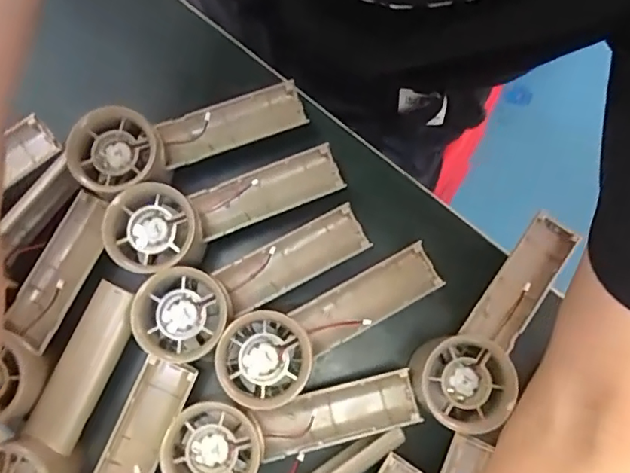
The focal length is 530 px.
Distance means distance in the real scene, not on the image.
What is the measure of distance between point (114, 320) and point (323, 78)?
36.7 cm

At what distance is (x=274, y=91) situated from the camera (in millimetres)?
384

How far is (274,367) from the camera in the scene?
1.081ft

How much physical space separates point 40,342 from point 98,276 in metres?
0.053

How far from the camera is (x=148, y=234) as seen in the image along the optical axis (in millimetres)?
340

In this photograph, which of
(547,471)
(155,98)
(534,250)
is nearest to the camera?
(547,471)

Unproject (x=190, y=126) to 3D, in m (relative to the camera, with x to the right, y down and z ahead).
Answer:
(-0.089, -0.078, 0.378)

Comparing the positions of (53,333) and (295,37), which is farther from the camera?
(295,37)

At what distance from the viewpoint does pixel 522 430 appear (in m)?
0.250

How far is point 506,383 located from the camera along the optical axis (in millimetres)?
324

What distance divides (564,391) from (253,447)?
174 millimetres

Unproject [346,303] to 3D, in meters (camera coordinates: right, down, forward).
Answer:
(0.021, 0.046, 0.363)

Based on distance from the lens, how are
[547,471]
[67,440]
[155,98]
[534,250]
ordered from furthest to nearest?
[155,98], [534,250], [67,440], [547,471]

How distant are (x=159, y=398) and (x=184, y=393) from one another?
1.6cm

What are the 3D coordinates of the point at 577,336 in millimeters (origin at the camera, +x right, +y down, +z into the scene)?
(114, 43, 232)

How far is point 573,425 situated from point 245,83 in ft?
1.530

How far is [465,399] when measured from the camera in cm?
32.7

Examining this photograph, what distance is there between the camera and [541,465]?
0.233 m

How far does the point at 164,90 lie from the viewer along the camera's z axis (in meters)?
0.552

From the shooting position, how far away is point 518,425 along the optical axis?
10.01 inches

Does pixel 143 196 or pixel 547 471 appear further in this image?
pixel 143 196

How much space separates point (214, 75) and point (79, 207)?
267 millimetres

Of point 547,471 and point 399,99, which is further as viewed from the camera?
point 399,99
